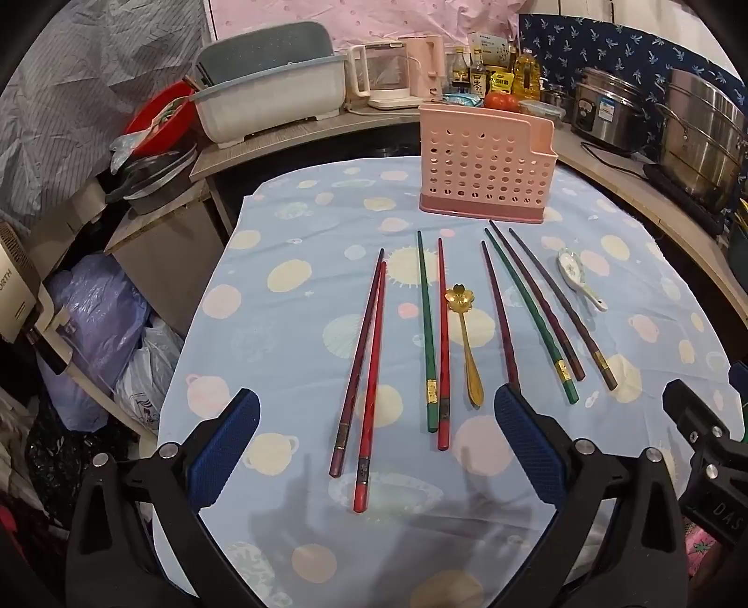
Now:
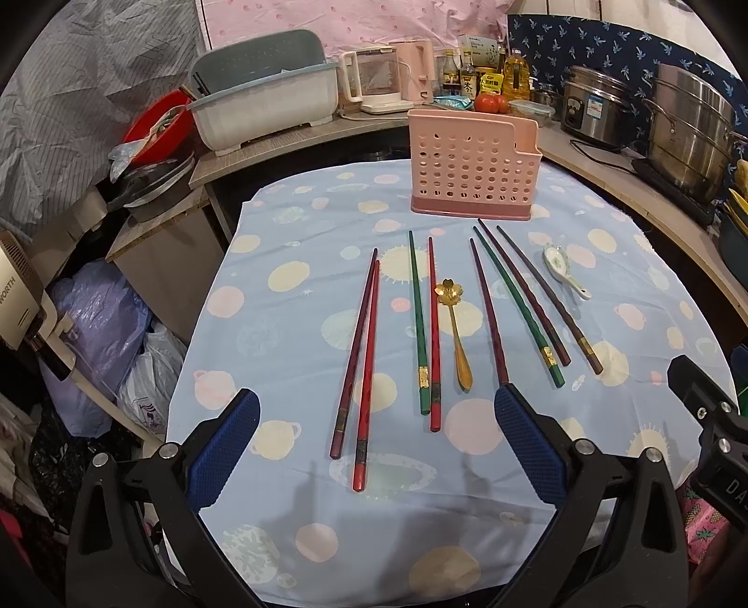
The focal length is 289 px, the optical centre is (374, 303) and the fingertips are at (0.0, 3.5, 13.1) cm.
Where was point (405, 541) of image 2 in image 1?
[406, 565]
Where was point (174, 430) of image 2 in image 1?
[168, 432]
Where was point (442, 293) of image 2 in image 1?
[452, 300]
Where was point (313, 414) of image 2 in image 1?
[312, 428]
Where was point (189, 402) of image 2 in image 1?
[183, 409]
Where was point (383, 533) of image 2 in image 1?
[383, 556]
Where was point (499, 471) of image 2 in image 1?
[509, 493]
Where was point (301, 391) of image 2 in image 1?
[299, 401]
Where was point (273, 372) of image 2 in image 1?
[270, 379]
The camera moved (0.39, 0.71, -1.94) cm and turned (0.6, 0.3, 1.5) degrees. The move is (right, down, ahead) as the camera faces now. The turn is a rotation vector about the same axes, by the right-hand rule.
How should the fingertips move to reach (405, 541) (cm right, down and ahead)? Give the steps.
Same point in image 1: (406, 565)
Lens distortion: too large to triangulate
Depth ≈ 14.1 cm
Right of the camera ≈ 2.0 cm
Down from the camera ≈ 15.7 cm
Offset = (right, down, depth) − fingertips = (2.0, 15.7, 14.1) − (0.0, 3.5, 13.1) = (2.0, 12.2, 1.0) cm
Between the fingers? no
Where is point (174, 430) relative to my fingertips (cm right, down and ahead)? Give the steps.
Same point in image 1: (168, 432)
Lens distortion: too large to triangulate
Depth ≈ 19.4 cm
Right of the camera ≈ -17.9 cm
Down from the camera ≈ 11.3 cm
Offset = (right, down, depth) − fingertips = (-17.9, 11.3, 19.4) − (0.0, 3.5, 13.1) = (-17.9, 7.8, 6.3) cm
Between the fingers? no
